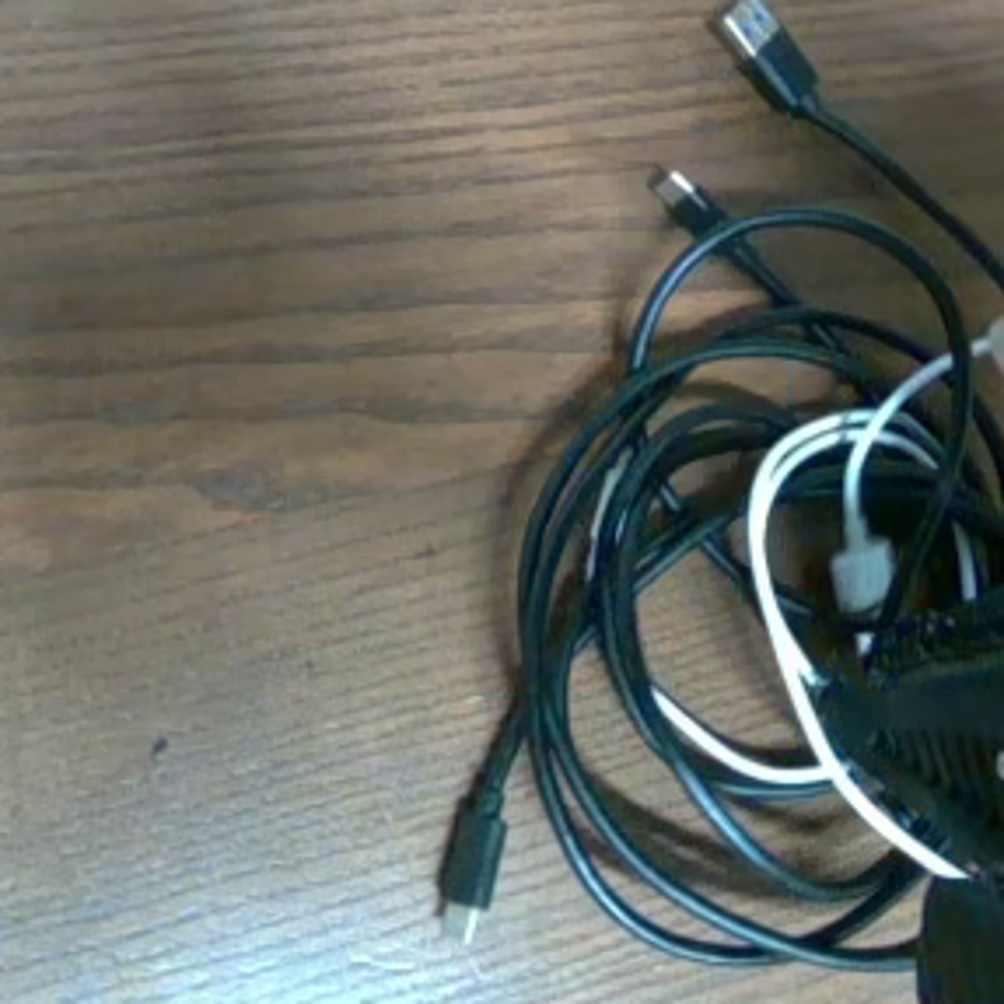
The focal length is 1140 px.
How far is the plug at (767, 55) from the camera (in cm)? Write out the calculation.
Real size ≈ 3.5 cm
Endpoints: (732, 8), (810, 111)
Apparent size = sqrt((810 - 732)^2 + (111 - 8)^2) = 129 px
Depth = focal length * real size / apparent size = 1140 * 3.5 / 129 = 30.9 cm
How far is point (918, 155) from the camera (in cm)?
31.7
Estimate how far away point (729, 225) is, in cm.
28.6
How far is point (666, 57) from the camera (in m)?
0.303
